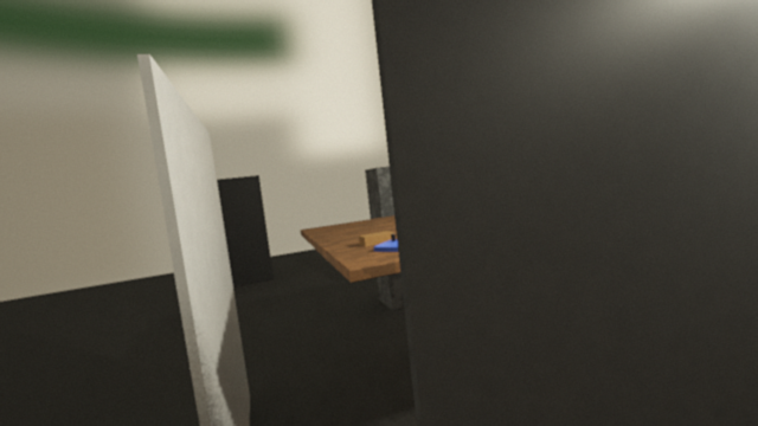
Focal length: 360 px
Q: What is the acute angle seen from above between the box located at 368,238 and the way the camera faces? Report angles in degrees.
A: 66
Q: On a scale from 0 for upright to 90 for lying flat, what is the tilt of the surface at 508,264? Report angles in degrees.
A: 0
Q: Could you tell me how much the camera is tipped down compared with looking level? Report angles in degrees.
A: 6
